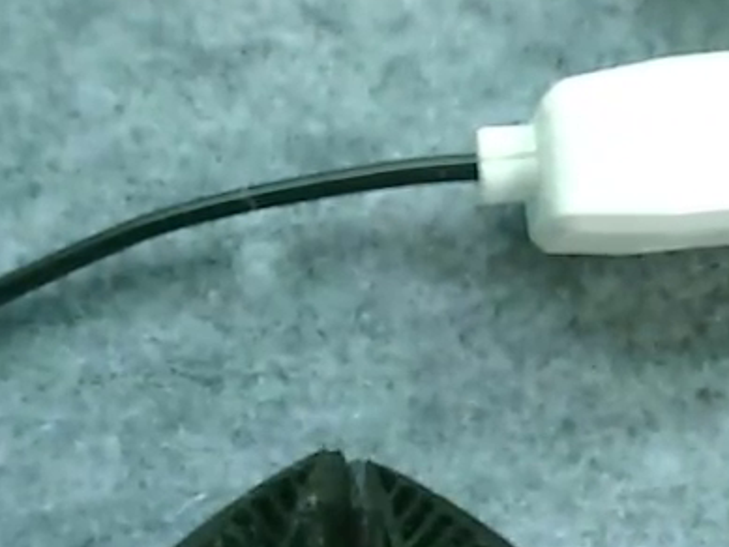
Camera-to-point at 280,304 range?
A: 0.265 meters
B: 1.229 meters
C: 0.123 meters
D: 0.571 meters
=> C
How far away does the point at 42,163 sit from the point where this was shot?
A: 0.227 meters
B: 0.124 meters
C: 0.068 meters
D: 0.416 meters
=> B
What's the z-distance of the point at 566,336 from the camera?
A: 0.187 meters
B: 0.123 meters
=> B
What's the straight distance from the point at 42,163 over to the point at 435,536?
A: 0.039 meters
B: 0.076 meters
C: 0.020 meters
=> B
If I'm looking through this camera, how far away is the point at 416,304?
A: 0.405 meters
B: 0.223 meters
C: 0.735 meters
D: 0.123 meters
=> D
The point at 36,150 is how far from the camera?
A: 0.124 meters
B: 0.064 meters
=> A
Estimate the distance between the camera and the point at 435,536.
A: 0.171 meters
B: 0.060 meters
C: 0.101 meters
D: 0.035 meters
=> C
